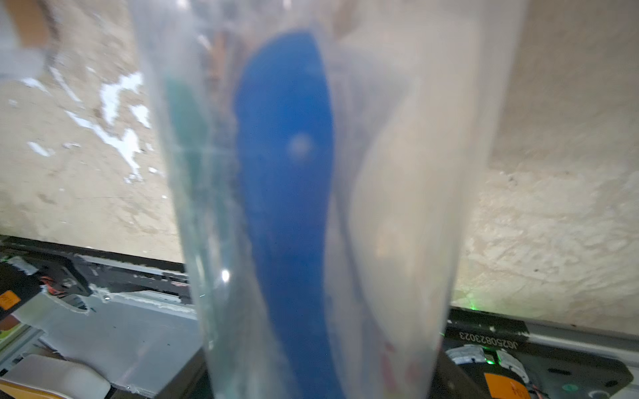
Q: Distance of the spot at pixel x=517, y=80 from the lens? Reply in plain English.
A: It's 0.104 meters away.
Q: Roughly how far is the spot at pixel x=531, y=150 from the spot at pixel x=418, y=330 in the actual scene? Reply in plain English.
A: It comes to 0.163 meters.
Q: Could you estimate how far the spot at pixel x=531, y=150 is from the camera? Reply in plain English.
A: Roughly 0.118 meters from the viewpoint.
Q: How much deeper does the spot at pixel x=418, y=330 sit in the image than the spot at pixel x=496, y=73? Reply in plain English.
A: Roughly 0.100 meters farther from the camera.
